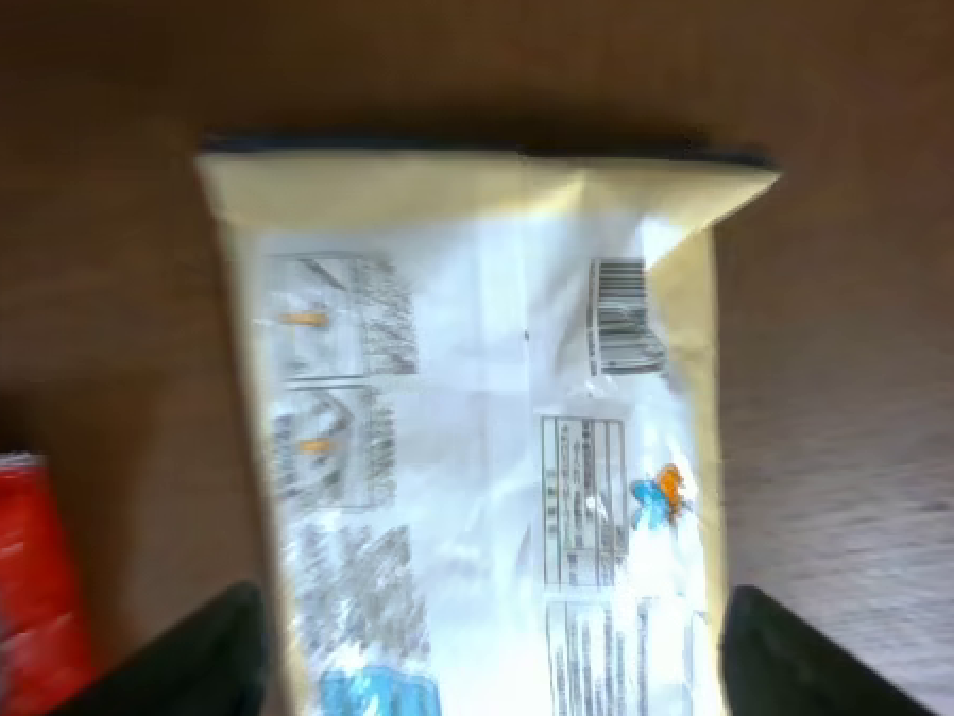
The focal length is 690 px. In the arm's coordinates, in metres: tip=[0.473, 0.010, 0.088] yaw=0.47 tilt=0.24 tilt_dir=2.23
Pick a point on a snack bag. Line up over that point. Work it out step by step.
Snack bag: pixel (411, 445)
Where the gripper would land: (510, 424)
Error right in the picture ≈ -0.026 m
Error up in the picture ≈ -0.004 m
Picture right, in the arm's axes = (cos(yaw), sin(yaw)) = (cos(0.47), sin(0.47)) = (0.892, 0.453)
Picture up, in the arm's axes = (-sin(yaw), cos(yaw)) = (-0.453, 0.892)
Move = error right × picture right + error up × picture up = -0.026 × (0.892, 0.453) + (-0.004) × (-0.453, 0.892) = (-0.021, -0.015) m
Goal = tip + move = (0.473, 0.010) + (-0.021, -0.015) = (0.452, -0.005) m
Distance to move = √((-0.021)² + (-0.015)²) = 0.026 m
Already lined up (within 0.02 m)? 0.026 ≥ 0.02, so no
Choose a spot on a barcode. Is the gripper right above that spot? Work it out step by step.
Barcode: pixel (610, 296)
Where the gripper would land: (510, 424)
Error right in the picture ≈ 0.025 m
Error up in the picture ≈ 0.037 m
Picture right, in the arm's axes = (cos(yaw), sin(yaw)) = (cos(0.47), sin(0.47)) = (0.892, 0.453)
Picture up, in the arm's axes = (-sin(yaw), cos(yaw)) = (-0.453, 0.892)
Move = error right × picture right + error up × picture up = 0.025 × (0.892, 0.453) + 0.037 × (-0.453, 0.892) = (0.006, 0.044) m
Goal = tip + move = (0.473, 0.010) + (0.006, 0.044) = (0.479, 0.054) m
Distance to move = √(0.006² + 0.044²) = 0.044 m
Lined up (within 0.02 m)? 0.044 ≥ 0.02, so no
